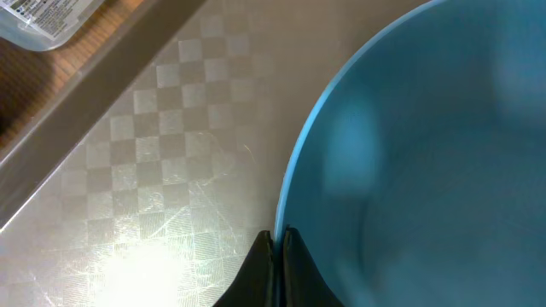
Which is nearer to the camera, would you say: the large round blue plate at (426,170) or the point at (306,281)?
[1] the point at (306,281) [2] the large round blue plate at (426,170)
Answer: 1
The point at (467,278) and the large round blue plate at (426,170): distance?
[1] 3.6 cm [2] 5.2 cm
Answer: 2
Please tell me the depth of the point at (281,92) as seen from the camera.
[1] 14.3 cm [2] 43.6 cm [3] 25.0 cm [4] 76.3 cm
Answer: 1
Let me check the distance from the point at (306,281) to the point at (281,92).
[1] 10.0 cm [2] 4.7 cm
Answer: 1
The point at (50,25) to the point at (247,55), how far?
[1] 9.4 cm [2] 4.3 cm
Answer: 1
At what distance from the camera does the point at (50,25) appear?
[1] 13.0 cm [2] 6.0 cm [3] 2.8 cm
Answer: 1
Depth reading at the point at (467,278)?
[1] 6.3 cm [2] 12.7 cm
Answer: 2
Could you estimate how far the point at (247,55) is from the camera?
[1] 14.5 cm [2] 8.5 cm [3] 2.9 cm [4] 5.0 cm
Answer: 1
